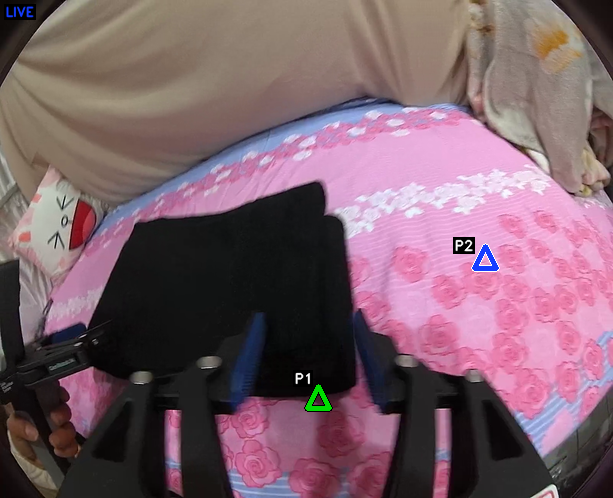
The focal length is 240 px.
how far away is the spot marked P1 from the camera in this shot 5.6 in
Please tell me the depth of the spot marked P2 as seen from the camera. 6.7 in
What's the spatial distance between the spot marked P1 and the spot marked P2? 7.2 in
